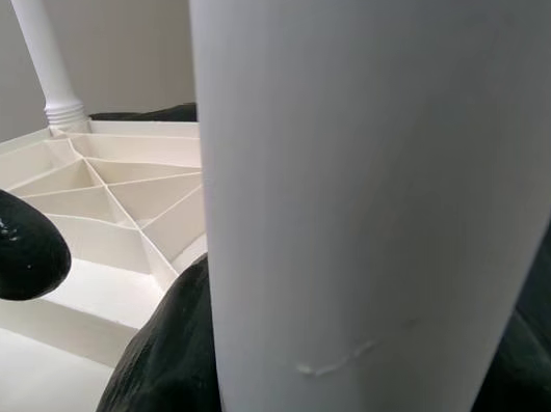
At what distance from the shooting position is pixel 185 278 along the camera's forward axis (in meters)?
0.072

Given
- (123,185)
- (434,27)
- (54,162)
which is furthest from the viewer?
(54,162)

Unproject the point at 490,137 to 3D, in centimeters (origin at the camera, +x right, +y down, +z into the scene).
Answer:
(2.4, -0.8, 4.7)

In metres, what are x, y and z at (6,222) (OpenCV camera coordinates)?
(-0.055, 0.003, 0.087)

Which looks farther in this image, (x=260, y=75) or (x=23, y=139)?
(x=23, y=139)

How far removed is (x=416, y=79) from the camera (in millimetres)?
45

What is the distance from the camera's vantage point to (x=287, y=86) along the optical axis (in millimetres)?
48

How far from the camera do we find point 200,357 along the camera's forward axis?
0.059m

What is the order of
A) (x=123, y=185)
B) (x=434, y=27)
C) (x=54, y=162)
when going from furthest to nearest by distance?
(x=54, y=162) → (x=123, y=185) → (x=434, y=27)

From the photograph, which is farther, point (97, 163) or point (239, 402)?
point (97, 163)

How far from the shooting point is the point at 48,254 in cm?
9.1

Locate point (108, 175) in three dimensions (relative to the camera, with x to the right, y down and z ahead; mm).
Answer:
(-147, -26, 374)

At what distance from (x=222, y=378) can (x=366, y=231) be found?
0.029m

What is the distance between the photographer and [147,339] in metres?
0.063

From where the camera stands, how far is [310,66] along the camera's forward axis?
0.046 meters

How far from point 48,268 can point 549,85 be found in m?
0.095

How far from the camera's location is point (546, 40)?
44mm

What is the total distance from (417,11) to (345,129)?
0.014 metres

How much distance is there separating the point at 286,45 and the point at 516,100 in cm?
2.6

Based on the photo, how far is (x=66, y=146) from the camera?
0.461 m

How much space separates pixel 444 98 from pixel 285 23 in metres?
0.019

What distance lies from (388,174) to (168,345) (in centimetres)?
3.9

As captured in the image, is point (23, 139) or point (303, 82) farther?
point (23, 139)
